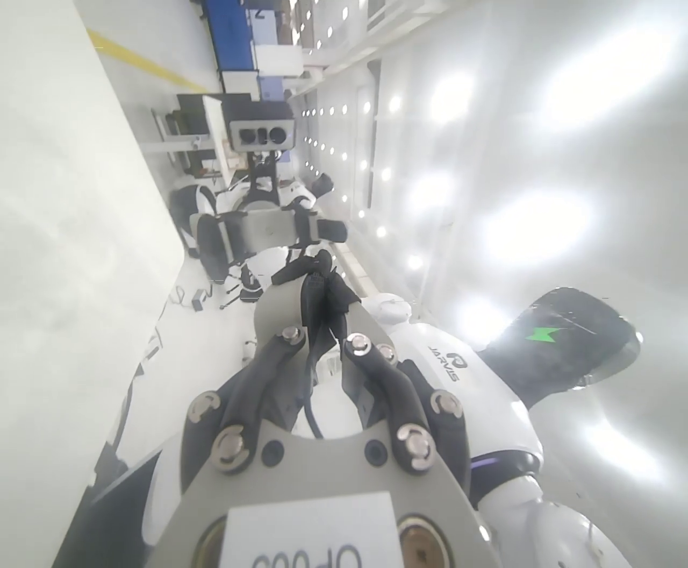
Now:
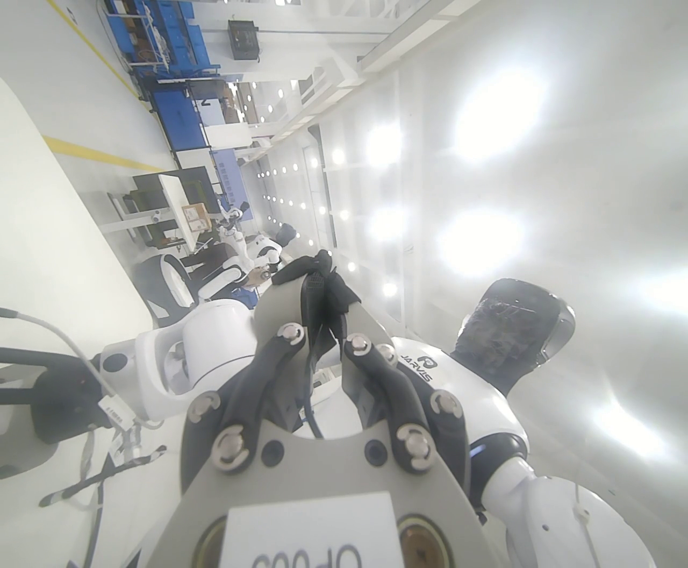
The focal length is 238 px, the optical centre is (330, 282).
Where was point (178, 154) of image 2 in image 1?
[224, 74]
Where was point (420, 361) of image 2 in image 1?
[449, 358]
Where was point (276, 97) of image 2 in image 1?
[338, 18]
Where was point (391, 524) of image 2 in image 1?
on the gripper
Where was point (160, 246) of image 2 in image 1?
[197, 175]
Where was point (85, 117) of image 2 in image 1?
[132, 15]
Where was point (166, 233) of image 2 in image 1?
[204, 163]
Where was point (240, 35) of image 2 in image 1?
out of view
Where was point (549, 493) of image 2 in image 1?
[558, 522]
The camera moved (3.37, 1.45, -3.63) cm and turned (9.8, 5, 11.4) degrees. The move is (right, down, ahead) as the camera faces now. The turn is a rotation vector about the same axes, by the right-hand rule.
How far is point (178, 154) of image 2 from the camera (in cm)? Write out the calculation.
Match in image 1: (224, 74)
Lens distortion: small
Corrected for the turn = (224, 74) rotated by (-9.8, -5, -11.4) degrees = (179, 153)
Disparity in x = 179 − 178 = 1 px, too small to triangulate
Depth ≈ 555.3 cm
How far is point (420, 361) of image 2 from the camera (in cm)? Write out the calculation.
Match in image 1: (449, 358)
Lens distortion: small
Corrected for the turn = (449, 358) rotated by (-9.8, -5, -11.4) degrees = (447, 377)
Disparity in x = 447 − 420 = 27 px
Pixels from centre = 447 − 330 = 117 px
Depth = (focal length × move right − pixels from centre × move ahead) ÷ disparity = (238 × 3.37 − 117 × (-3.63)) ÷ 27 = (802.06 − (-424.71)) ÷ 27 = 1226.77 ÷ 27 = 45.4 cm
